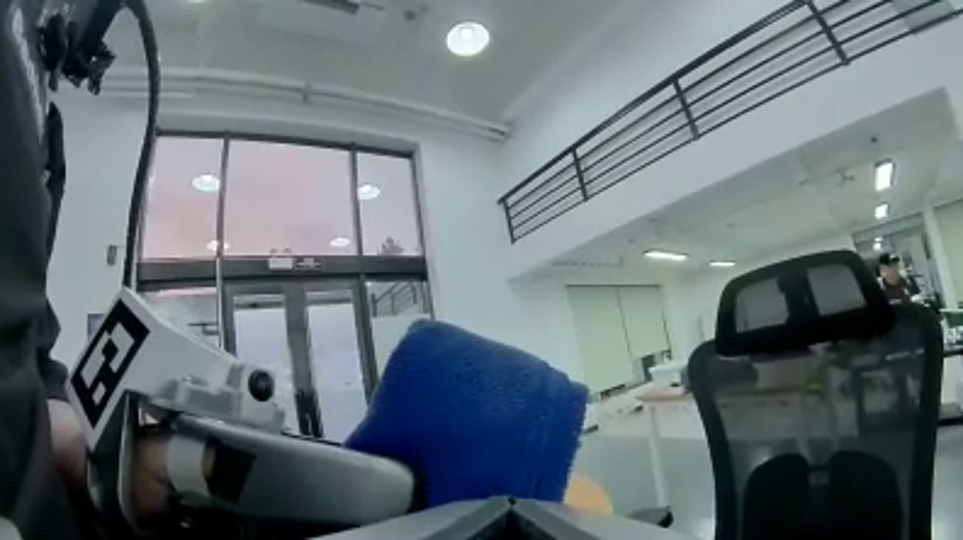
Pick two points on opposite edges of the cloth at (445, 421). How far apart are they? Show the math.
True size: about 8.0 cm
Edges: (375, 396), (572, 467)
Size in the image = sqrt((572 - 375)^2 + (467 - 396)^2) = 209 px
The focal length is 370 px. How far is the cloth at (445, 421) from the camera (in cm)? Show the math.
Distance = focal length * true size / size in the image = 370 * 8.0 / 209 = 14.2 cm
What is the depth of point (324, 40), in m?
3.348
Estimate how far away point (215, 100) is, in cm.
337.5
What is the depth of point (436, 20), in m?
3.543
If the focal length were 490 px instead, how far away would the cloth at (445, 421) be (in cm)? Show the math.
Distance = focal length * true size / size in the image = 490 * 8.0 / 209 = 18.8 cm
